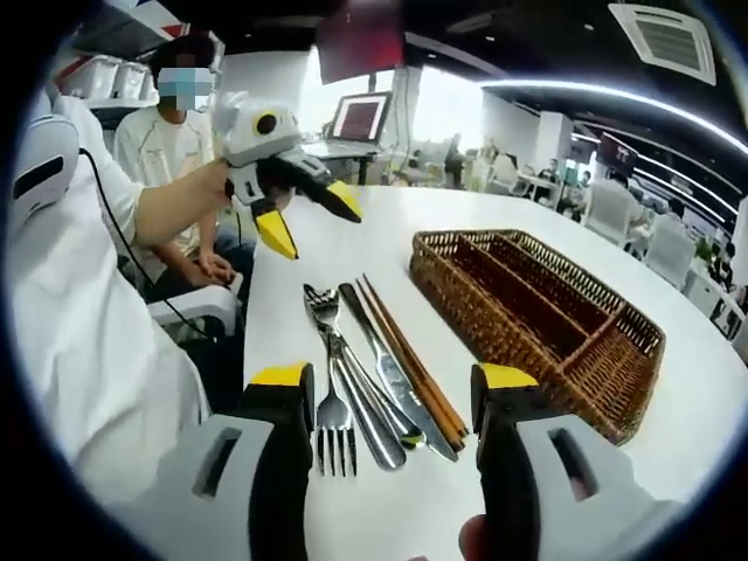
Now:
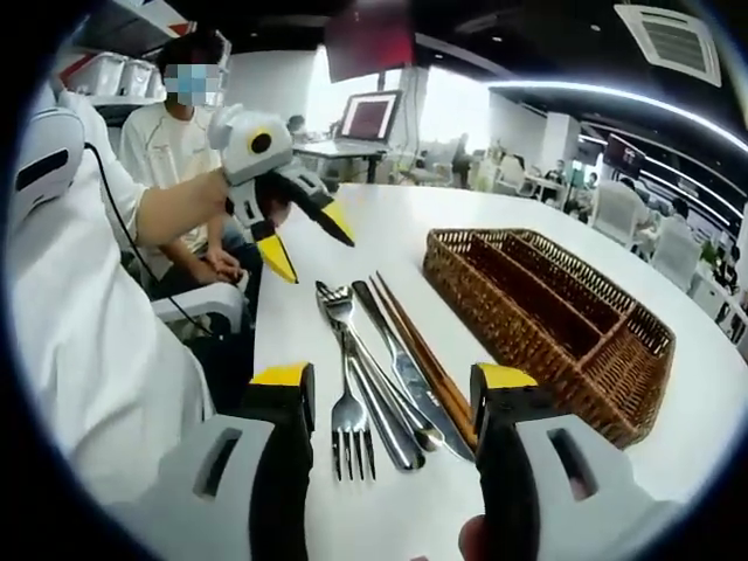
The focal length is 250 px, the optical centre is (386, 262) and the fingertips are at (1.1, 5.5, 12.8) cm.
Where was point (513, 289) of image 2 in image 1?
[499, 290]
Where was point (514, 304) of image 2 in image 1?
[499, 305]
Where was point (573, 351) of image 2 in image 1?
[558, 351]
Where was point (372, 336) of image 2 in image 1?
[357, 338]
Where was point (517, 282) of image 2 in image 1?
[502, 283]
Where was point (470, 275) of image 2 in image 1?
[454, 276]
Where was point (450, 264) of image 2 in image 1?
[435, 266]
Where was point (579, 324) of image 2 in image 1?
[564, 325]
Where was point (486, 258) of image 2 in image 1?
[472, 260]
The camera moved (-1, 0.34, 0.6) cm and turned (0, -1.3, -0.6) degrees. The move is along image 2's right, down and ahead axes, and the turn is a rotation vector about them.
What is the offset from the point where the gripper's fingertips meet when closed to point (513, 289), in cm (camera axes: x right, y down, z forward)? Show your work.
Same point in image 1: (499, 290)
Lens distortion: small
Without the rotation = (499, 290) rotated by (0, 1.3, 0.6) degrees = (506, 292)
Disparity in x = 506 - 513 = -7 px, too small to triangulate
Depth ≈ 28.2 cm
Right of the camera ≈ 15.8 cm
Down from the camera ≈ 3.3 cm
Offset = (right, down, depth) - fingertips = (15.8, 3.3, 28.2) - (1.1, 5.5, 12.8) = (14.7, -2.2, 15.4) cm
If I closed now, would that point be between the fingertips? no
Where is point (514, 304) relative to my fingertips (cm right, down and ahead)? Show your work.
Same point in image 1: (499, 305)
Lens distortion: small
Without the rotation = (499, 305) rotated by (0, 1.3, 0.6) degrees = (505, 307)
Disparity in x = 505 - 514 = -9 px, too small to triangulate
Depth ≈ 27.6 cm
Right of the camera ≈ 15.8 cm
Down from the camera ≈ 5.1 cm
Offset = (right, down, depth) - fingertips = (15.8, 5.1, 27.6) - (1.1, 5.5, 12.8) = (14.7, -0.4, 14.8) cm
If I closed now, would that point be between the fingertips? no
